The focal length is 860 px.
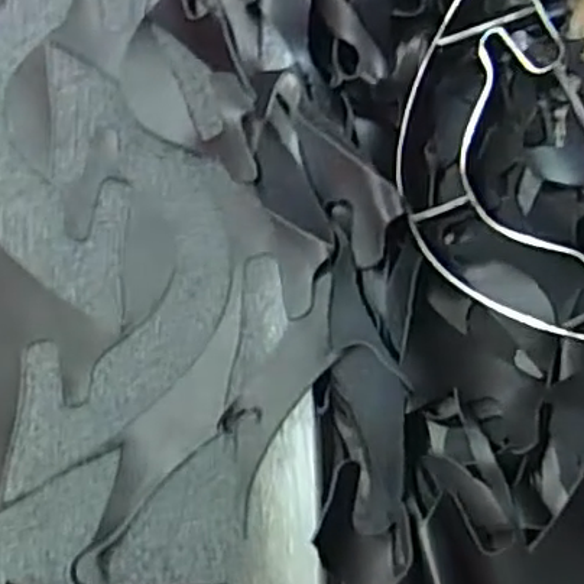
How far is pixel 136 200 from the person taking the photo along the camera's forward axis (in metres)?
0.498

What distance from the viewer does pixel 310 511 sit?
45.8cm

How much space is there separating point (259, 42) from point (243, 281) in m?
0.142

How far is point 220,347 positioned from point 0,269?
13.7cm

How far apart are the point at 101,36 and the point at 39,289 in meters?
0.157

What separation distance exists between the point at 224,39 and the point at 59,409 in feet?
0.746

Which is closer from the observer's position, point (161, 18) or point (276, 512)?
point (276, 512)

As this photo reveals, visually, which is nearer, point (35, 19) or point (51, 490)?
point (51, 490)

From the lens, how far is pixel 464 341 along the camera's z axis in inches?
18.76

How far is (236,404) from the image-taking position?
18.51 inches

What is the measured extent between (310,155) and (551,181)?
138 millimetres

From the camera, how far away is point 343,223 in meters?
0.486

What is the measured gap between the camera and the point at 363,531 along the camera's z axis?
0.481 meters

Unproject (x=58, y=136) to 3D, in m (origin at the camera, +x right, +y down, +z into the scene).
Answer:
(-0.137, -0.092, 0.514)

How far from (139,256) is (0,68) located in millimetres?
148

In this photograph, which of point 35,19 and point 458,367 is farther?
point 35,19

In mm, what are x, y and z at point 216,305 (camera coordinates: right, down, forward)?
(-42, 7, 483)

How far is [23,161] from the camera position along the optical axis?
1.679ft

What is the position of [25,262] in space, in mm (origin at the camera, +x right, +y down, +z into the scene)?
(-152, -17, 504)

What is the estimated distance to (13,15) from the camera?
1.731 ft

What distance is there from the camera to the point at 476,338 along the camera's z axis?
47.6 cm
